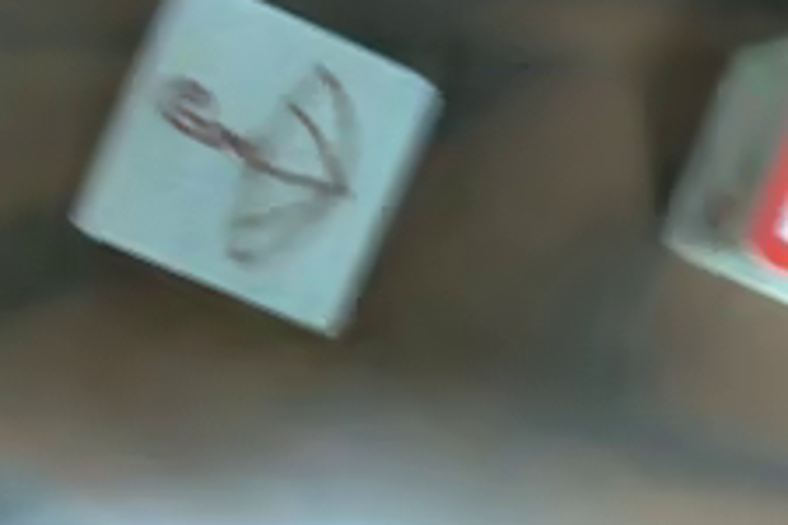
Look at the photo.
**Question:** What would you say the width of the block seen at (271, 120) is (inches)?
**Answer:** Looks like 1.2 in.

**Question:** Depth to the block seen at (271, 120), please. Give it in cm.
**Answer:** Its depth is about 12.1 cm.

